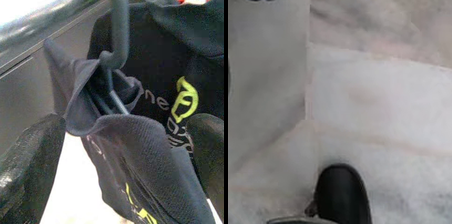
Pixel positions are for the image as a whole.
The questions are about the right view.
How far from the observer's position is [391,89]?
2.072ft

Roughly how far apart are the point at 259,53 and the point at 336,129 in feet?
0.505

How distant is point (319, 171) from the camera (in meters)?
0.639

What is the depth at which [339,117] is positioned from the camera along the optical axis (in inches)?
25.04

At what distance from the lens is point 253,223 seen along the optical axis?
2.121 ft

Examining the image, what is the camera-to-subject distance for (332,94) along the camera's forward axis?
636mm

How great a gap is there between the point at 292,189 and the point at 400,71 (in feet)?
0.727

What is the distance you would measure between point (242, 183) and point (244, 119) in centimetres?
9.0

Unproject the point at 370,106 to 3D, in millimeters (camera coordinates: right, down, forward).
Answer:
(42, -10, 633)

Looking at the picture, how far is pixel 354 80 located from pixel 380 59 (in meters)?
0.047

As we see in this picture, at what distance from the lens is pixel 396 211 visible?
2.079 ft

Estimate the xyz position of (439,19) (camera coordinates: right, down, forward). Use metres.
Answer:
(0.139, -0.130, 0.627)

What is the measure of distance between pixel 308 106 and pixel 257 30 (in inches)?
5.27

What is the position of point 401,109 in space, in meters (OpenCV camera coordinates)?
(0.085, -0.005, 0.631)

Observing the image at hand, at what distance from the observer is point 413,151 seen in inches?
24.83

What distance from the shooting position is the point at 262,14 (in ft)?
2.107

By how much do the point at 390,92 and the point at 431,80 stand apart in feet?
0.192

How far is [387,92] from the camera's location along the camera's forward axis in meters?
0.632
